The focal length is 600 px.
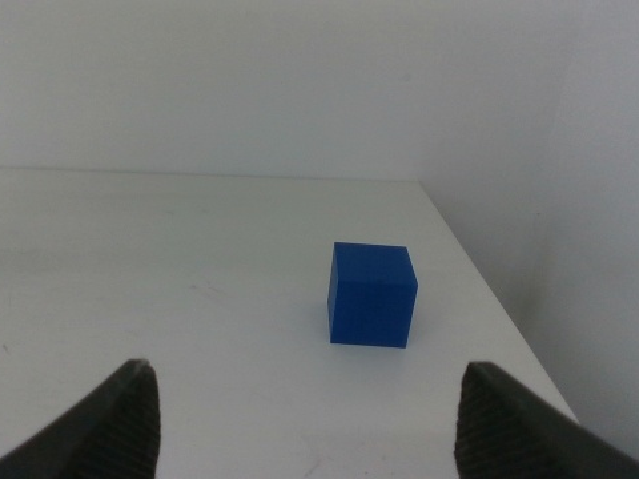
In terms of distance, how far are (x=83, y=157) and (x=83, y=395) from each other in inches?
13.77

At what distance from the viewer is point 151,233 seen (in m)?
0.507

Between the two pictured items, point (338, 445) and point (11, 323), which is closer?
point (338, 445)

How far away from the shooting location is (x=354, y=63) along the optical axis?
0.604 m

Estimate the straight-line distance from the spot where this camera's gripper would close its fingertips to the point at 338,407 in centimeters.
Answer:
23.3

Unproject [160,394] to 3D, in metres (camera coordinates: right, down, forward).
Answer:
(-0.090, 0.088, 0.336)

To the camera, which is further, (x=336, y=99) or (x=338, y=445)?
(x=336, y=99)

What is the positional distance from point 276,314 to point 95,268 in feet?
0.485

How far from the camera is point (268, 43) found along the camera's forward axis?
1.916 feet

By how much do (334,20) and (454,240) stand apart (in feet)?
0.782

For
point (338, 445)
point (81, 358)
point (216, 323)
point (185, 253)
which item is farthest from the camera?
point (185, 253)

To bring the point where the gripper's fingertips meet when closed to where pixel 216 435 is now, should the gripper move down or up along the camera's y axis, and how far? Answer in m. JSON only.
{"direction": "down", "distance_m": 0.071}

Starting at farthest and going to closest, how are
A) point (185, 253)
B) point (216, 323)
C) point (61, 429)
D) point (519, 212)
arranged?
1. point (519, 212)
2. point (185, 253)
3. point (216, 323)
4. point (61, 429)

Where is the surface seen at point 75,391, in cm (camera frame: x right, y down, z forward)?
(-13.8, 8.6, 33.1)

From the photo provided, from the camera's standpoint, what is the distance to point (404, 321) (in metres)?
0.385

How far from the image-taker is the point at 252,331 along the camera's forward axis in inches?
15.70

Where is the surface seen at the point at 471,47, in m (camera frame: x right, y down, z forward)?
(0.150, -0.191, 0.613)

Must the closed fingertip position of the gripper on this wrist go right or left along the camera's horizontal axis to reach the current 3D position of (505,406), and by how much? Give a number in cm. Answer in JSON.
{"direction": "right", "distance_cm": 3.1}

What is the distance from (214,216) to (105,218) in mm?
98

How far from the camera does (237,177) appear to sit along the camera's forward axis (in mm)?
640

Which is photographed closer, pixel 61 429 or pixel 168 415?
pixel 61 429

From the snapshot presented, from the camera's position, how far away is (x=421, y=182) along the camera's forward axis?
26.45 inches

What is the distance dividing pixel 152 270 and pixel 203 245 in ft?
0.189

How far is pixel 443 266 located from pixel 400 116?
0.199m

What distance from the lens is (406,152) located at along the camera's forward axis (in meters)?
0.653

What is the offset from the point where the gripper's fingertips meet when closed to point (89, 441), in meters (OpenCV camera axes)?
(-0.030, -0.004, -0.036)

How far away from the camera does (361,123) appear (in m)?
0.632
